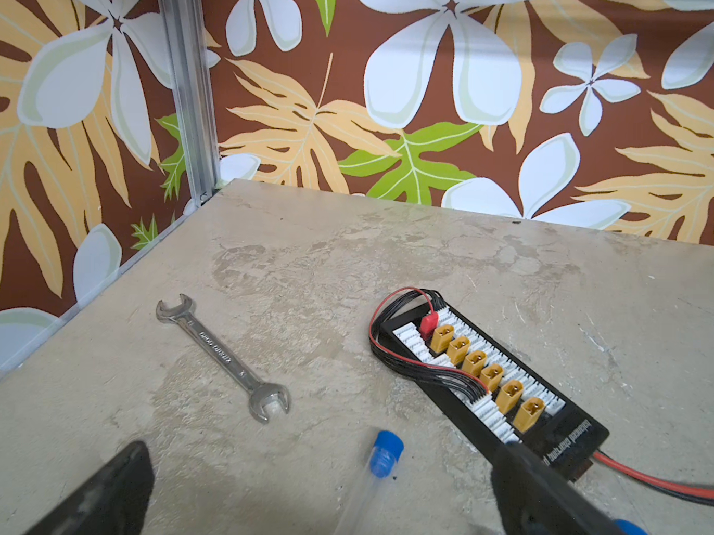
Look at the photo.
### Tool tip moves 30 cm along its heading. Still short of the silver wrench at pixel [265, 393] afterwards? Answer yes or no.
No

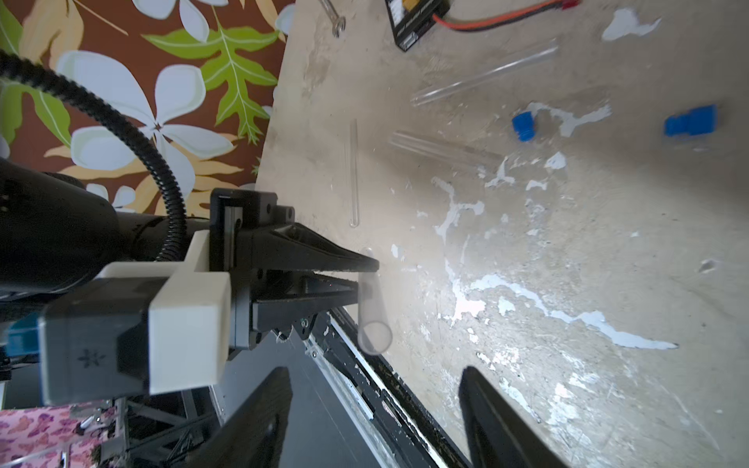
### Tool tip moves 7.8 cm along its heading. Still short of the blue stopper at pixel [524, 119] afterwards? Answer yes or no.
Yes

